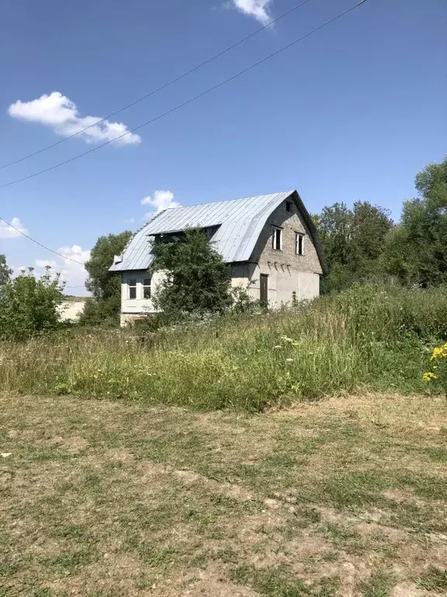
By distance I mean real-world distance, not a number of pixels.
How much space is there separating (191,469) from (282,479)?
70cm

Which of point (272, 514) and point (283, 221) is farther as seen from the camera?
point (283, 221)

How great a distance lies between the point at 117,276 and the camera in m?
48.6

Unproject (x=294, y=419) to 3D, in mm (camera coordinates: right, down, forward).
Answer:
(742, 1262, 4941)

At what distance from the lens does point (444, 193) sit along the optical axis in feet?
99.5

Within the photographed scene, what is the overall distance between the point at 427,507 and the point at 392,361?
4.13 m

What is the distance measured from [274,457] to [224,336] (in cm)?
454

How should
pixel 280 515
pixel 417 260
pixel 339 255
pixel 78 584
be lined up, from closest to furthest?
pixel 78 584 → pixel 280 515 → pixel 417 260 → pixel 339 255

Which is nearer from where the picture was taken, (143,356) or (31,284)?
(143,356)

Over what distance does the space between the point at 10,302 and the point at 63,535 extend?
14772mm

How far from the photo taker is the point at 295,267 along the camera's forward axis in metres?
28.5

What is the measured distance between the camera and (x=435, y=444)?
401 cm

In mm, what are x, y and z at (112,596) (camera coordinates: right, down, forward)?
(-488, 1304, 2070)

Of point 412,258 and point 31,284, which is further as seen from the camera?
point 412,258

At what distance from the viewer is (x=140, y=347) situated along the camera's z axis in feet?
27.8

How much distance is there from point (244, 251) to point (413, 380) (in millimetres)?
18011

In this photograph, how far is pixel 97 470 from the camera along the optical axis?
3.58 m

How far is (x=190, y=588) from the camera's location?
2113 mm

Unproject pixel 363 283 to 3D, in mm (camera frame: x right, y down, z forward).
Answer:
(3202, -346, 10805)

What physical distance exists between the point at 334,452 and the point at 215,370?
9.18 ft

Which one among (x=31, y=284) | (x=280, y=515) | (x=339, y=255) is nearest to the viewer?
(x=280, y=515)

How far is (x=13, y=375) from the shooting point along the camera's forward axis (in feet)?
24.4

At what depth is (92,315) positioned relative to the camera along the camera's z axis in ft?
122
